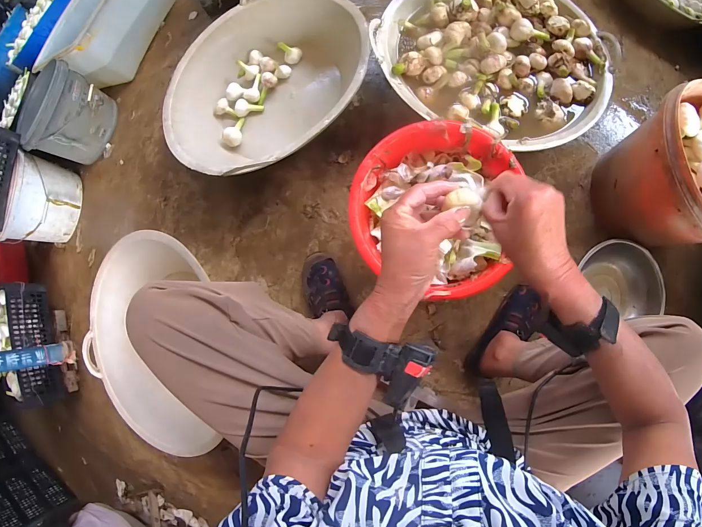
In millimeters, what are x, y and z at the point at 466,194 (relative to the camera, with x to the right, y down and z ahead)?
(115, -69, 330)

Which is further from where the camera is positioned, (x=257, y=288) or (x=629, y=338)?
(x=257, y=288)

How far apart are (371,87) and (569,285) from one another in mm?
708

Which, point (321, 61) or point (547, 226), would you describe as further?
point (321, 61)

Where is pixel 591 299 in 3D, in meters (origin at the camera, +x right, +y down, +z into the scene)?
(0.228, 0.036, 0.274)

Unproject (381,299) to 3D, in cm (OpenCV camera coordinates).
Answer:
(2.9, 3.4, 33.2)

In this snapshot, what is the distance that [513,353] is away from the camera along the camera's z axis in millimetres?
572

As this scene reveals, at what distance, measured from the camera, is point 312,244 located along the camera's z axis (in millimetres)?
794

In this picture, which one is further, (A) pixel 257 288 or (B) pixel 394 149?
(A) pixel 257 288

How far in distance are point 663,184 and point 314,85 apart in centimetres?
81.9

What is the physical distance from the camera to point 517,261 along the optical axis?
0.969ft

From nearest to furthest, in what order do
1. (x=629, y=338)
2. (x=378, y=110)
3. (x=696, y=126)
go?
1. (x=629, y=338)
2. (x=696, y=126)
3. (x=378, y=110)

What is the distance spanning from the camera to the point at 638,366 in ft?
0.805

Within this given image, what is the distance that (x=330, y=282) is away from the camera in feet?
2.411

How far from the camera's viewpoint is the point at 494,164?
1.720ft

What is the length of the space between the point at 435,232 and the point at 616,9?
1.147 metres

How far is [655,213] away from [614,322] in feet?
1.264

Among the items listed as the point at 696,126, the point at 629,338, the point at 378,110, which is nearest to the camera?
the point at 629,338

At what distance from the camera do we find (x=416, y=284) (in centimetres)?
32.9

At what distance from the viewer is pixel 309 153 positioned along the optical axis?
2.640ft

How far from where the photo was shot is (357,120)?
2.634ft

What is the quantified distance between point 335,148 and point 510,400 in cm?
66.2

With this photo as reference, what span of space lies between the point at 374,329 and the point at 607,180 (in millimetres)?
628
